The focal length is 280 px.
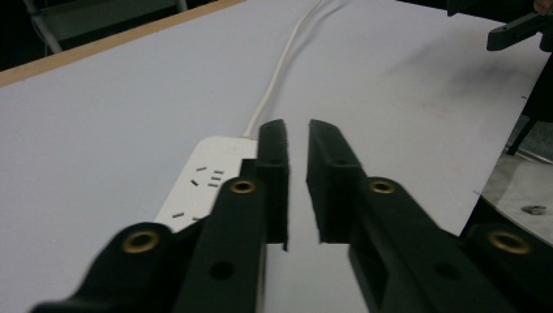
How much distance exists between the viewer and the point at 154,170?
0.263 metres

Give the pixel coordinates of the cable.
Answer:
[281, 64]

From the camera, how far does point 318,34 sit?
18.57 inches

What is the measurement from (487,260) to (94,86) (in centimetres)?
43.9

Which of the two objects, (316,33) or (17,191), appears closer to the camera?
(17,191)

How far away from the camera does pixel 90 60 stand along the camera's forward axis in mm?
425

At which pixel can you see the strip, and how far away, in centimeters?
(202, 179), 21.3 centimeters

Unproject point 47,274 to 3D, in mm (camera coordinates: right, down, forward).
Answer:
(-159, 82, 195)

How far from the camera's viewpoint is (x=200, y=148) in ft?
0.776

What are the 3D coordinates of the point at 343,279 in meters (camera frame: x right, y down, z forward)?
(0.045, 0.082, 0.189)

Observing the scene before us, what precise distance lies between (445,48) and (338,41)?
6.29 inches

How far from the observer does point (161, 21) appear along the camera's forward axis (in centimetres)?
54.2

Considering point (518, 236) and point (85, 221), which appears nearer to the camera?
point (518, 236)

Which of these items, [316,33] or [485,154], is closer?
[485,154]

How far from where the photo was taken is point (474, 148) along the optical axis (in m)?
0.274

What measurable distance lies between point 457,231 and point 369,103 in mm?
169

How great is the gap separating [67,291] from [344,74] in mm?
358

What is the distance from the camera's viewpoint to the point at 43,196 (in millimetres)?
243

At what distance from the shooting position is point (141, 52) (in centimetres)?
44.0
